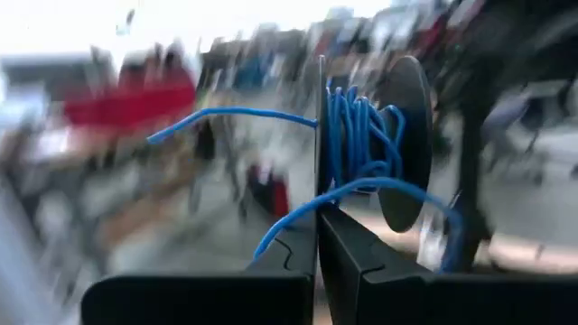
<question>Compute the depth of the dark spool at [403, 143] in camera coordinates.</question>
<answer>0.12 meters</answer>
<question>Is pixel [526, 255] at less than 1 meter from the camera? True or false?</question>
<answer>true</answer>
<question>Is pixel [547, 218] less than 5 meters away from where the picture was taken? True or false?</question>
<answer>true</answer>
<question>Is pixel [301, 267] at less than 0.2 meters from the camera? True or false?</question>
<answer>true</answer>
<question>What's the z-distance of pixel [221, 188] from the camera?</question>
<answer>3.24 meters</answer>
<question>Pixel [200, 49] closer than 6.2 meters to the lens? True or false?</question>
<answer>true</answer>
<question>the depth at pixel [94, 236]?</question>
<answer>1.47 meters</answer>
